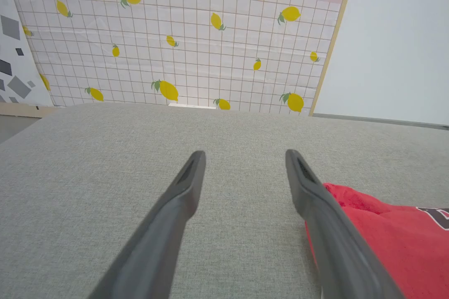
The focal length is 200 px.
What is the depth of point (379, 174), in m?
0.29
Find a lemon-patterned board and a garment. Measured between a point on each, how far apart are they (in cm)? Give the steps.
Lemon-patterned board: pixel (179, 54), depth ≈ 84.3 cm
Garment: pixel (408, 244), depth ≈ 16.8 cm
Gap in the image plane ≈ 59.8 cm
Depth gap = 84.3 - 16.8 = 67.5 cm
Total distance = √(gap in the image plane² + depth gap²) = √(59.8² + 67.5²) = 90.2 cm
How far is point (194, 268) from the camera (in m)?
0.17
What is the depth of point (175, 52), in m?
0.84
